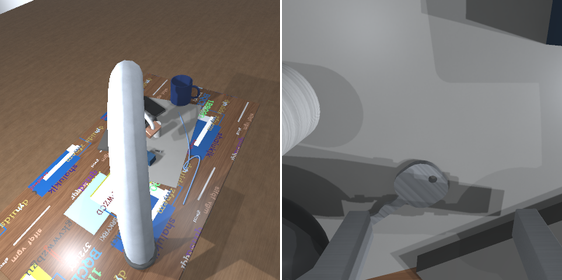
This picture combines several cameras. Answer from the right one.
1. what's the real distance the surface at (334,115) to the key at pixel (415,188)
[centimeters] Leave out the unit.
4.7
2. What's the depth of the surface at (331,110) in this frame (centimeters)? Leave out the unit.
9.2
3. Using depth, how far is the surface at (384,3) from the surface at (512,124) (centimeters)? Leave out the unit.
6.5
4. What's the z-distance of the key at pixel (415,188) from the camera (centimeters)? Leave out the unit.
10.3
